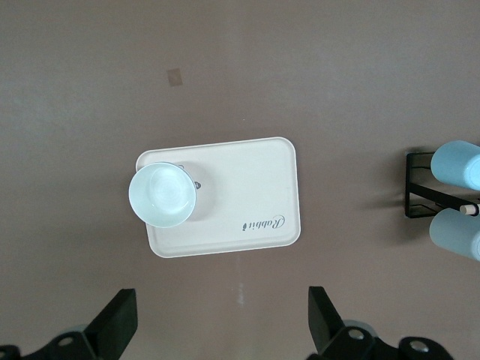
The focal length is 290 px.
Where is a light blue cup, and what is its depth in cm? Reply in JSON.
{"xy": [457, 162], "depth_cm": 43.3}
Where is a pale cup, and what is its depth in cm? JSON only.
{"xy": [163, 195], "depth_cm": 55.4}
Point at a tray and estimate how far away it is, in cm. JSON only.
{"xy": [247, 195], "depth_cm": 57.7}
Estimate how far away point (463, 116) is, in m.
0.55
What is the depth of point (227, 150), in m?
0.56
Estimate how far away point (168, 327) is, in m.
0.63
